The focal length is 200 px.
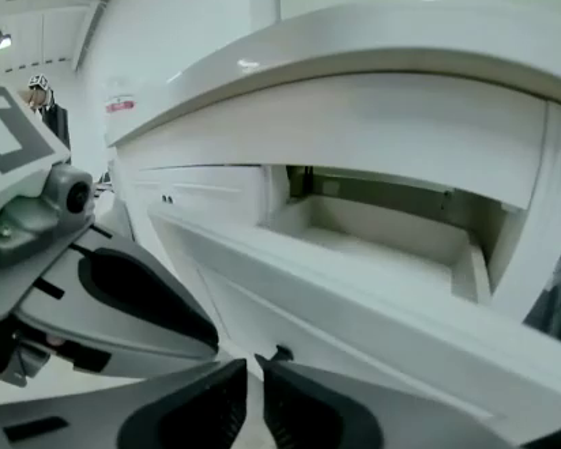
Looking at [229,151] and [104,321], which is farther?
[229,151]

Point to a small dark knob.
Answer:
[278,354]

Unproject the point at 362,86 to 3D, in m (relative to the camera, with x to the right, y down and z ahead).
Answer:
(0.072, -0.122, 0.162)

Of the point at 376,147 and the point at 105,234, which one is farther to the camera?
the point at 376,147

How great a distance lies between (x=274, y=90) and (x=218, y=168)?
142 millimetres

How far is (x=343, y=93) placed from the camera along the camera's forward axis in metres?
0.173

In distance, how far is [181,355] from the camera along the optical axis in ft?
0.308

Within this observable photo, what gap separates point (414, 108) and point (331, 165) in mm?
92

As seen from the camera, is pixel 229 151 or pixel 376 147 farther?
pixel 229 151

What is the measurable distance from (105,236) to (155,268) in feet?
0.161

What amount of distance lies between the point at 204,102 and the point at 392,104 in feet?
0.764

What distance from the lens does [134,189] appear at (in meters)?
0.562

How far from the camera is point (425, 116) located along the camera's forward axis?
142 millimetres

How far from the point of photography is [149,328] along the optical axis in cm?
8.9

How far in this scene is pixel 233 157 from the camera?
280 mm

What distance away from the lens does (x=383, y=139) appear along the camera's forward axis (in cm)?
17.0

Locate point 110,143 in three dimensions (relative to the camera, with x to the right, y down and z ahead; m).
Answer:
(-0.492, -0.263, 0.491)

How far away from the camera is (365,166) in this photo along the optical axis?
188mm
